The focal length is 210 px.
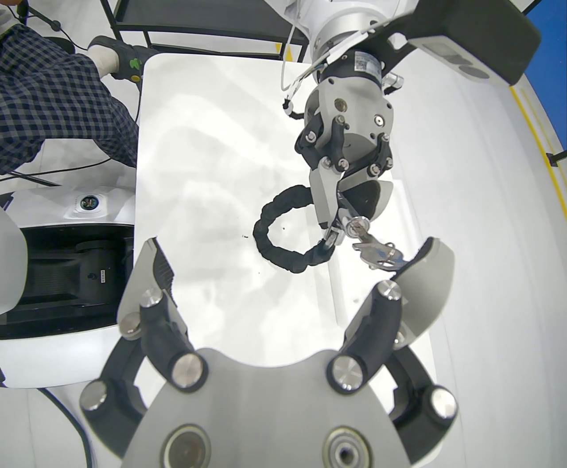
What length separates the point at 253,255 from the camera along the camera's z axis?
0.43 meters

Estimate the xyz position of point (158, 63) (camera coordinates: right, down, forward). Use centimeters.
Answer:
(-28.1, -38.2, 49.3)

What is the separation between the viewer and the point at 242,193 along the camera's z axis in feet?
1.49

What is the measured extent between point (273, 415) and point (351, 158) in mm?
194

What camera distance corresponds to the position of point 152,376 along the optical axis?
1.125 ft

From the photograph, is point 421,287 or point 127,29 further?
point 127,29

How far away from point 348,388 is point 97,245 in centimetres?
86.4

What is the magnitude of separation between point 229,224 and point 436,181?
4.968 feet

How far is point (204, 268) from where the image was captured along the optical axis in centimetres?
40.4

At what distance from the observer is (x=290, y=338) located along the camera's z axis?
404 mm

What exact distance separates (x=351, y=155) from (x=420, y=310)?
149 millimetres

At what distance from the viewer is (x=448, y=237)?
126.4 cm

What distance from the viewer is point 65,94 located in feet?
1.47

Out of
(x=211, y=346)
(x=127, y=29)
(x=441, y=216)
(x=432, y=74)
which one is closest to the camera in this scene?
(x=211, y=346)

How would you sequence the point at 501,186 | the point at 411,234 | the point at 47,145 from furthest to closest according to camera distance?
the point at 501,186, the point at 47,145, the point at 411,234

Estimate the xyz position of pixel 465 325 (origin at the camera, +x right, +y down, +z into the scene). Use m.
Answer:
(1.121, 0.614, 1.139)

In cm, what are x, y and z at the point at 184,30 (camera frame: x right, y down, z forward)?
(-33.9, -72.0, 75.9)

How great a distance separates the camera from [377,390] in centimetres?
40.7

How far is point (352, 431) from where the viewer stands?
4.6 cm

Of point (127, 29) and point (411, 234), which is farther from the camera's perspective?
point (127, 29)

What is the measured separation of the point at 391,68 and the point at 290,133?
34.1 cm

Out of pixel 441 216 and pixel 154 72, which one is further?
pixel 441 216

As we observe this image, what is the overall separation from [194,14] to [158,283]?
111.2 centimetres
